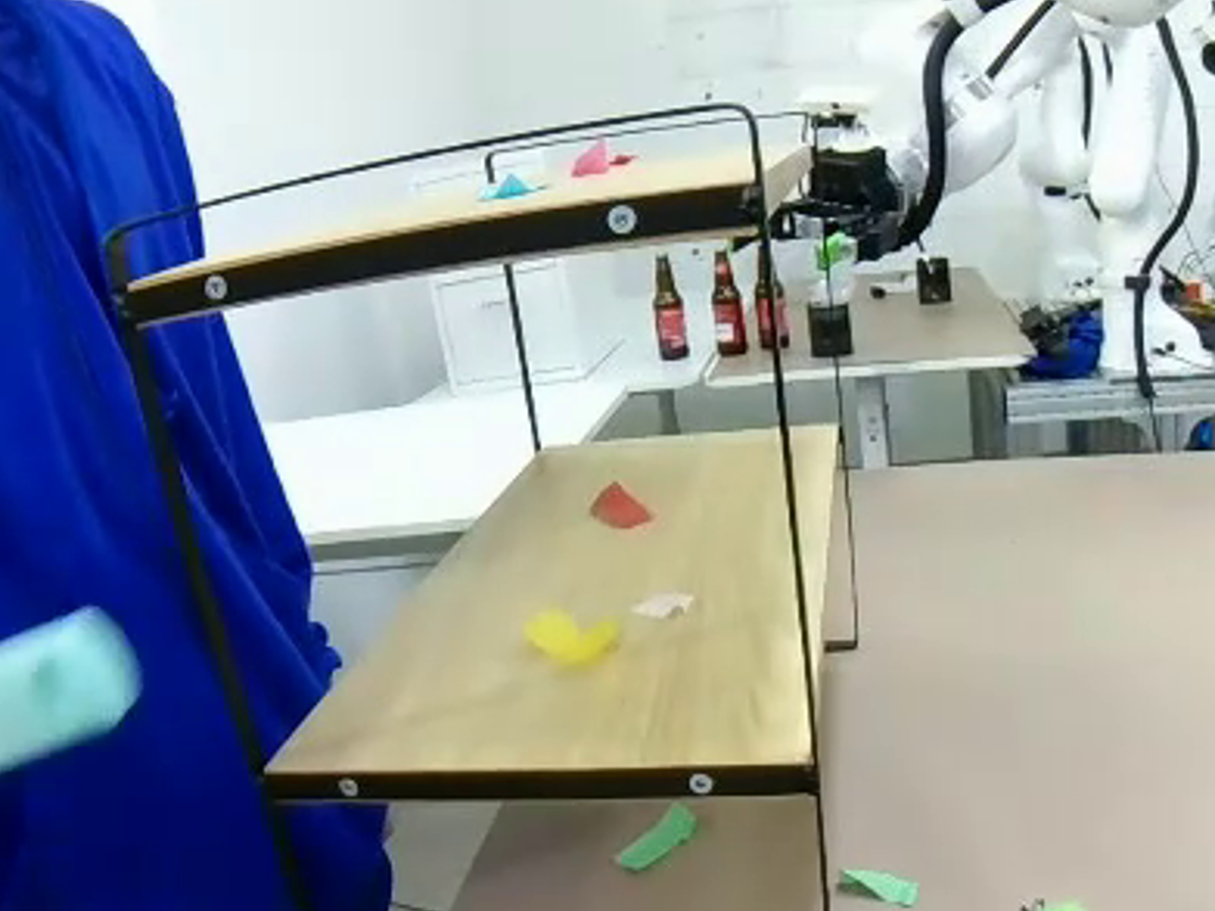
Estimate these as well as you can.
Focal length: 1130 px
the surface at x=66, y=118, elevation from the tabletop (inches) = 16.9
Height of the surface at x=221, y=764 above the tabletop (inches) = 2.4
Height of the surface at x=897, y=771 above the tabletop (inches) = 0.0
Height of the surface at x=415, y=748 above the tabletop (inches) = 6.4
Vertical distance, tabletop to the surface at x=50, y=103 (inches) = 17.3
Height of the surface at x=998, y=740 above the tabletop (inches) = 0.0
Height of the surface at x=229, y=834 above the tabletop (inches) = 0.8
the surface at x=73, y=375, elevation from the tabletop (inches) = 11.6
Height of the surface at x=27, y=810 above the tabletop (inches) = 3.8
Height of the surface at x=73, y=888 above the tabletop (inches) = 1.7
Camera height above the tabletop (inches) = 13.9
